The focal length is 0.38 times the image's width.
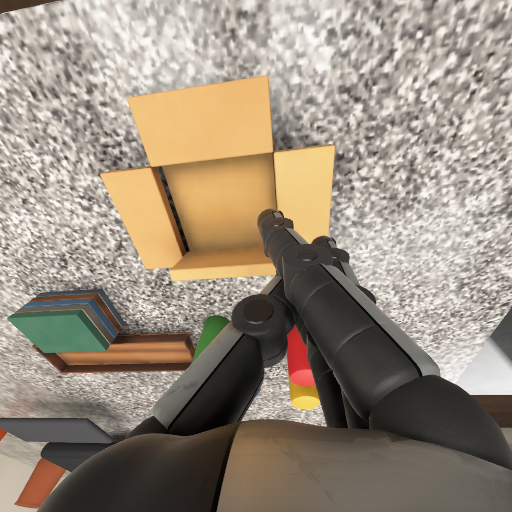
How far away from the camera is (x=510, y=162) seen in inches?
9.07

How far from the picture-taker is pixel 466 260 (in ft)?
0.981

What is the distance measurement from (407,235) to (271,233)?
269 mm

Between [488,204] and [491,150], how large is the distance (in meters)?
0.066

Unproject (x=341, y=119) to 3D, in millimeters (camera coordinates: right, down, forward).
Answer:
(87, -140, 217)

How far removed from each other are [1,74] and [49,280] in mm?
284

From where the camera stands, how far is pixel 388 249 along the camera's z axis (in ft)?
0.969

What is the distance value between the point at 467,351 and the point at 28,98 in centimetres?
75.4

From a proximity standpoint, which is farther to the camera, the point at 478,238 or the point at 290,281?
the point at 478,238

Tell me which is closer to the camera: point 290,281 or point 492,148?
point 290,281

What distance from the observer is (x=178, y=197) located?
0.264m

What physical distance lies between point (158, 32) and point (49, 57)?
0.111 m

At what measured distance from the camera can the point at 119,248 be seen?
316 millimetres

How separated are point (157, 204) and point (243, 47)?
173mm

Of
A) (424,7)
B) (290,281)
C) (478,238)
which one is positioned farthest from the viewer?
(478,238)

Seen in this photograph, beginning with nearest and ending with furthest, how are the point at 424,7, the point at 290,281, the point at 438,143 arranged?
the point at 290,281 → the point at 424,7 → the point at 438,143

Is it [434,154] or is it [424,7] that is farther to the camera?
[434,154]

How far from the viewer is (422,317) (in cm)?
36.4

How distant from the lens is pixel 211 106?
19.3 centimetres

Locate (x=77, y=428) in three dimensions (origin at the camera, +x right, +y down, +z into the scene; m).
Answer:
(-0.457, 0.441, 0.542)

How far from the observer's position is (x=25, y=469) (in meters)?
1.226

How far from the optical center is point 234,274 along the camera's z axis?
241 mm

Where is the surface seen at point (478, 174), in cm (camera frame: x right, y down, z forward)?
(25.0, -9.2, 23.8)
